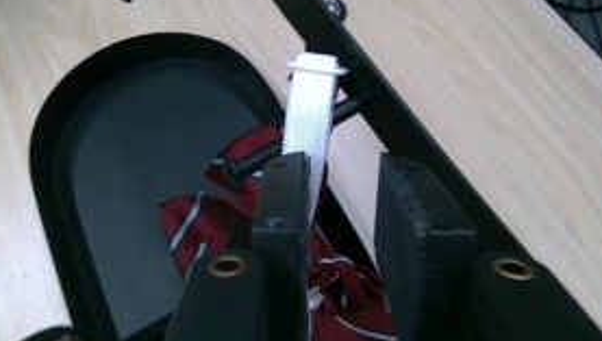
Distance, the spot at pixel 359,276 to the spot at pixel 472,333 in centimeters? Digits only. 16.2
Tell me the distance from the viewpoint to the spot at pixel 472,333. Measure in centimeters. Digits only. 7.0
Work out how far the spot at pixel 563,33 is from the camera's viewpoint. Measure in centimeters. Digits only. 37.4
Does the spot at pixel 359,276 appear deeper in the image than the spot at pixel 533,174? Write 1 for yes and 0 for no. 0
